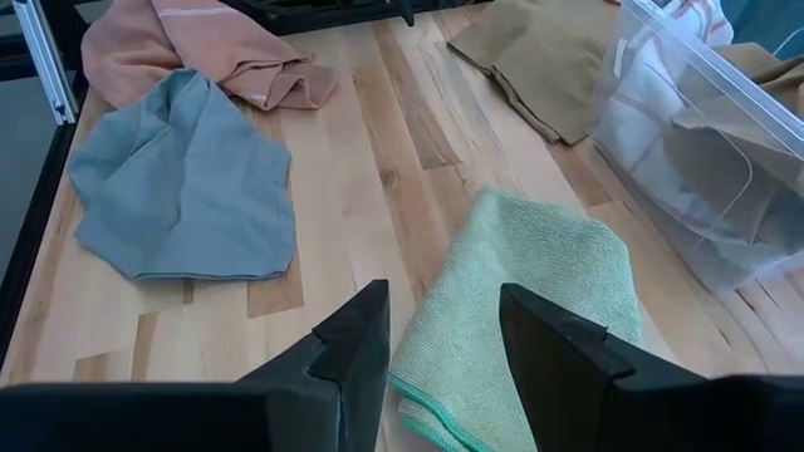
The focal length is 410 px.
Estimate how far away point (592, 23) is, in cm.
48.6
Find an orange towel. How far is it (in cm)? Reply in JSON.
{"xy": [152, 37], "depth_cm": 46.6}
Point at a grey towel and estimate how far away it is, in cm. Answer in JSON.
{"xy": [177, 171], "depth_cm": 37.2}
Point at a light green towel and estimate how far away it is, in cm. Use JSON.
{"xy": [537, 246], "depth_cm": 30.8}
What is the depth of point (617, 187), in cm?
39.3
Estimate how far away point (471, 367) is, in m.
0.258
